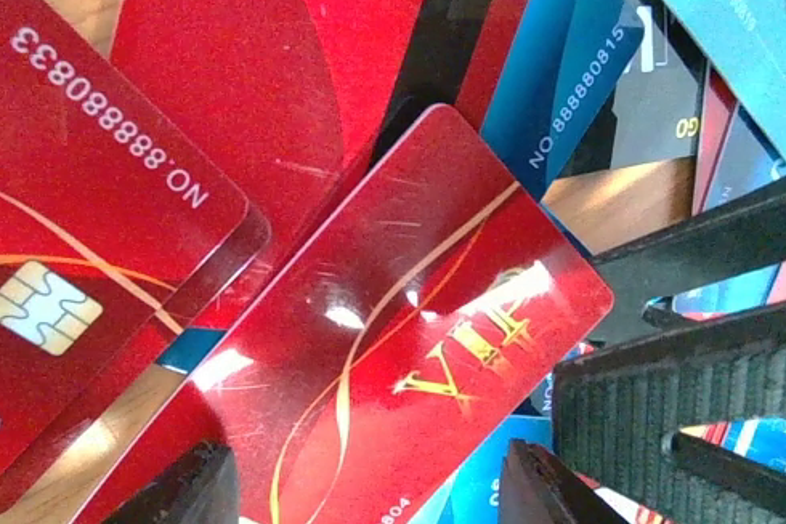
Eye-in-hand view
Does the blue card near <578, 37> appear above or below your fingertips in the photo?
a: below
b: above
b
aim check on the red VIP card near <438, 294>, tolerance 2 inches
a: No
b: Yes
b
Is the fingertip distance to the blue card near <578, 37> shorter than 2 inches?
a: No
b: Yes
a
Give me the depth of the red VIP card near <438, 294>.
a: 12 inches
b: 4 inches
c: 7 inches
b
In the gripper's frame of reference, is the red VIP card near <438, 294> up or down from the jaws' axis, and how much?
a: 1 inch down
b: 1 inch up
b
